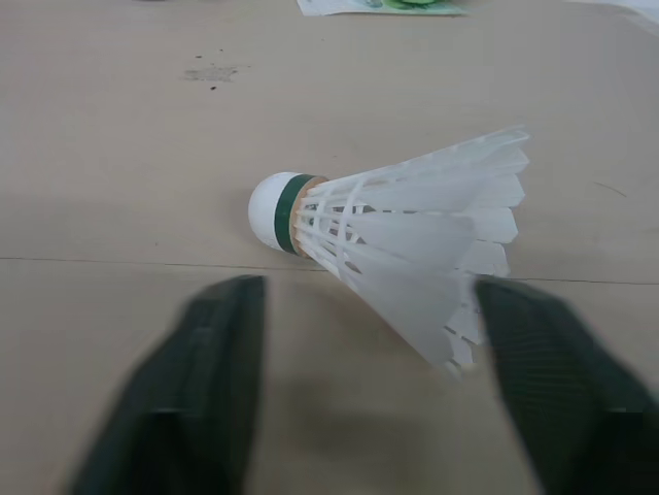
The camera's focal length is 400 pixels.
- What's the z-distance of the point at (598,305) from the camera?
A) 30 millimeters B) 253 millimeters C) 125 millimeters D) 61 millimeters
- C
- The point at (207,271) is how far from the camera?
A) 126 millimeters B) 216 millimeters
- A
- Camera distance of the point at (253,414)?
A) 178 millimeters B) 81 millimeters C) 392 millimeters D) 37 millimeters
- B
- How far back from the lens is the point at (264,191)?
A) 127 millimeters B) 224 millimeters
- A
- Is the point at (517,290) less than 40 millimeters out from the lens?
A) No B) Yes
- A
- The point at (601,368) or the point at (231,285), which one's closer?
A) the point at (231,285) B) the point at (601,368)
- B
